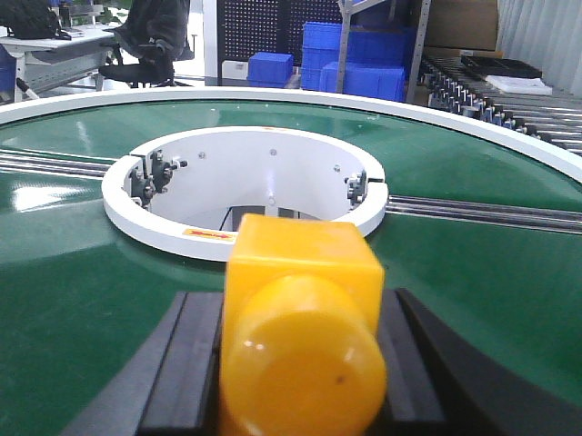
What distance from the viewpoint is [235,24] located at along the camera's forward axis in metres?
4.409

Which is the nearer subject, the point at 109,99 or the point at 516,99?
the point at 109,99

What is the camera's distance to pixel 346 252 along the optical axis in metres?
0.104

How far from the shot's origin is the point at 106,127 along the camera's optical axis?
51.44 inches

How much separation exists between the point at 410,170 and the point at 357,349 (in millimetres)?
1086

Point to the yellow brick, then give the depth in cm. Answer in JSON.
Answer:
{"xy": [306, 273], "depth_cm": 9.5}

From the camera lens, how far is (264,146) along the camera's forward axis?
1.246m

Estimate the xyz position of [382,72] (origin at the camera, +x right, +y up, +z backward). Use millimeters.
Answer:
(509, 719, -2463)

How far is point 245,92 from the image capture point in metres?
1.708

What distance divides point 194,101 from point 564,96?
184.9cm

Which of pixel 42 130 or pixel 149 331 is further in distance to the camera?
pixel 42 130

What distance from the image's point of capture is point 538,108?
1980 mm

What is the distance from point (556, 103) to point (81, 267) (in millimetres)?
2206

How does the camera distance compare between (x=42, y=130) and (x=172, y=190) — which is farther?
(x=42, y=130)

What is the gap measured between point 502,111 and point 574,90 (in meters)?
0.891

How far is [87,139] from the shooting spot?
1.206 metres

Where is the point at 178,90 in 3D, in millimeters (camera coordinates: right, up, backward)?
(-400, 412, -1637)

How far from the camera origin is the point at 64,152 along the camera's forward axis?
43.47 inches
